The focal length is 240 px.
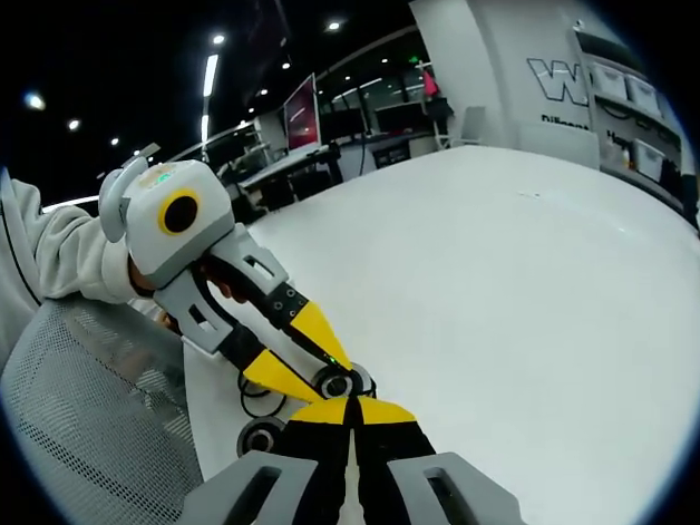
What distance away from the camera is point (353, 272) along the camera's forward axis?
9.97 inches

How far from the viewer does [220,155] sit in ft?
9.461

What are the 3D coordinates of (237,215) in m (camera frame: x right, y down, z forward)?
(-1.618, -0.697, 3.107)

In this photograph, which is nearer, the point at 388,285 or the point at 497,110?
the point at 388,285

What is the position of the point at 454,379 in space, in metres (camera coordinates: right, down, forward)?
(0.067, 0.074, 0.127)

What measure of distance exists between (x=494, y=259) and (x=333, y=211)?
30.8cm

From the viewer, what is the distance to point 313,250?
1.066 feet

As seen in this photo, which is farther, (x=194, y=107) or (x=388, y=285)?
(x=194, y=107)

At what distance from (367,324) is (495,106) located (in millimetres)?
2109

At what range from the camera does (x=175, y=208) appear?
10.2 cm

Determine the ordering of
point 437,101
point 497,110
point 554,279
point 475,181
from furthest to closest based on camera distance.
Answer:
1. point 437,101
2. point 497,110
3. point 475,181
4. point 554,279

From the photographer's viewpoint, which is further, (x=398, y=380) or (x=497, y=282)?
(x=497, y=282)

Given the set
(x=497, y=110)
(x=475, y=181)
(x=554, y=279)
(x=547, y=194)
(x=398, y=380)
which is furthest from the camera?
(x=497, y=110)

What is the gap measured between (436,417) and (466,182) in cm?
42.6

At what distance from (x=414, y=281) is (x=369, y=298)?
45 millimetres

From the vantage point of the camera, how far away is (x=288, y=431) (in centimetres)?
6.4

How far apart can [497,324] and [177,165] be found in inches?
9.65

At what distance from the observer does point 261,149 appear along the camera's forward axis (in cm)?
321.4

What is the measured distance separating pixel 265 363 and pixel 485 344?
0.145 meters

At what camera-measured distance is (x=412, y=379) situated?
5.37 inches

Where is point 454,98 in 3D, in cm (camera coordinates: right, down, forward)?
(94.4, -153.7, 163.7)

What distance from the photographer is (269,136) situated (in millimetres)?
4004

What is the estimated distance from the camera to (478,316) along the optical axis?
0.161 m
